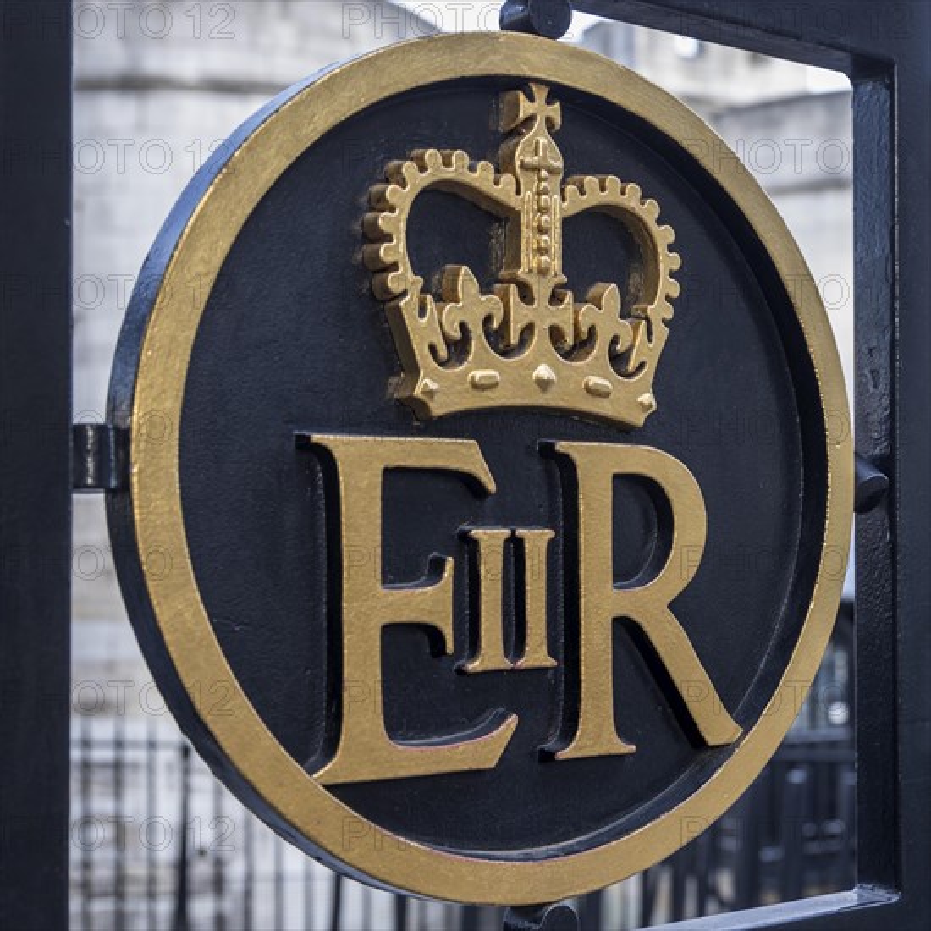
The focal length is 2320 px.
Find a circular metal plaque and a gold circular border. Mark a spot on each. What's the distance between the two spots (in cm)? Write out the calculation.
Circular metal plaque: pixel (481, 468), depth ≈ 120.3 cm
Gold circular border: pixel (171, 527), depth ≈ 109.0 cm
Difference across the image ≈ 14.9 cm
Depth difference = 120.3 - 109.0 = 11.3 cm
Distance = sqrt(difference across the image^2 + depth difference^2) = sqrt(14.9^2 + 11.3^2) = 18.7 cm
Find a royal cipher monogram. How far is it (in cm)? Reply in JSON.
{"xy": [517, 373], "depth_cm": 121.3}
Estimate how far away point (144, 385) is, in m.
1.09
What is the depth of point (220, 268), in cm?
112.1
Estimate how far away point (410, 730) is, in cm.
118.7
